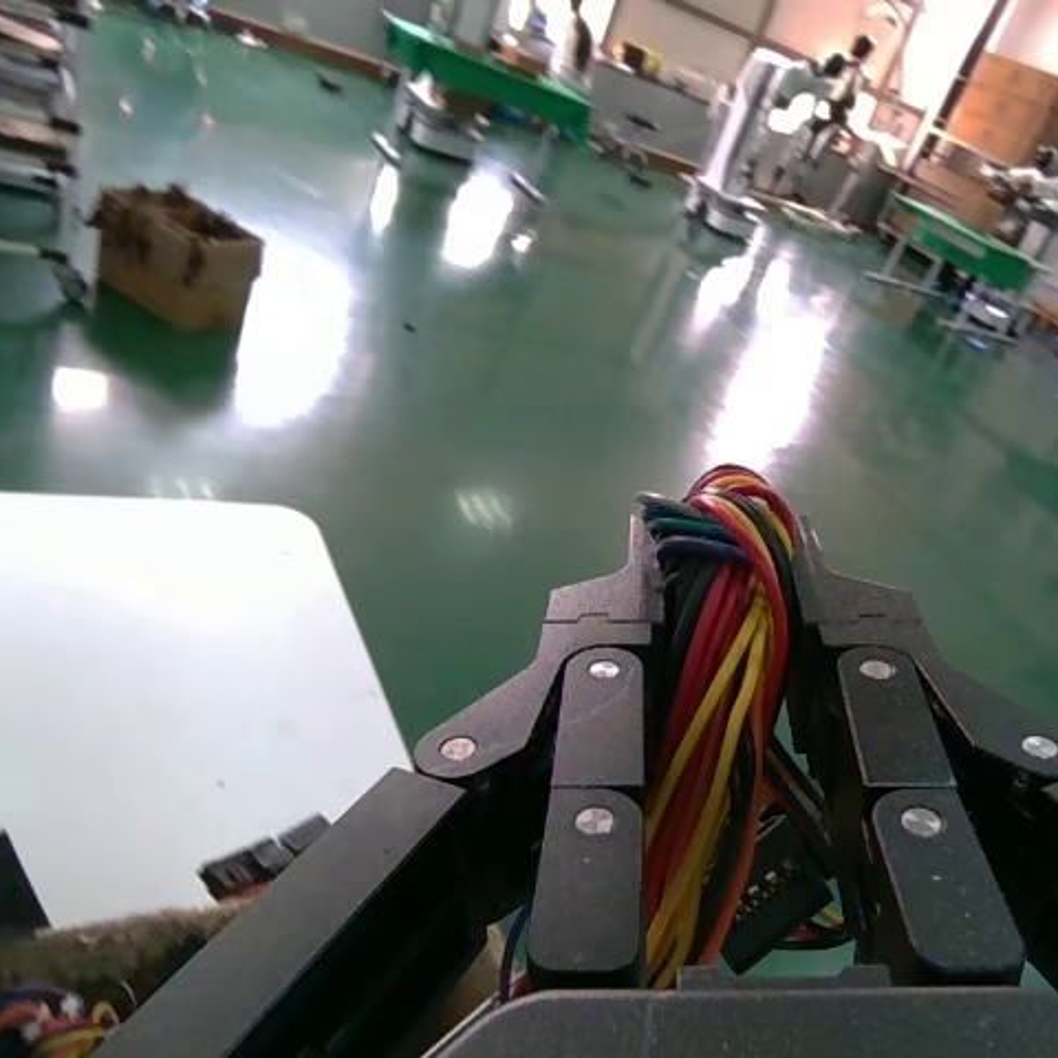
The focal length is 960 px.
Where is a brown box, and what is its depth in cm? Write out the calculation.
Location: (177, 258)
Edges: (145, 305), (202, 204)
Size in pixels = sqrt((202 - 145)^2 + (305 - 204)^2) = 116 px
Real size: about 36.0 cm
Distance from the camera = focal length * real size / size in pixels = 960 * 36.0 / 116 = 297.9 cm
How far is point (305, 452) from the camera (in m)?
2.659
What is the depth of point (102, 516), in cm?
102.6
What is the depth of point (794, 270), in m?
7.138
